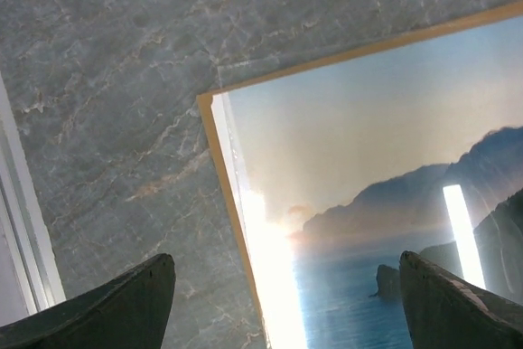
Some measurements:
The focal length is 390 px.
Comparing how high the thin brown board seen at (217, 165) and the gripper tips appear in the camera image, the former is higher.
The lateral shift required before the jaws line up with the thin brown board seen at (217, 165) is 60 mm to the left.
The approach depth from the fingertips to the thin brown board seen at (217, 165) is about 167 mm.
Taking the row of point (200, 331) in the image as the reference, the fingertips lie above it.
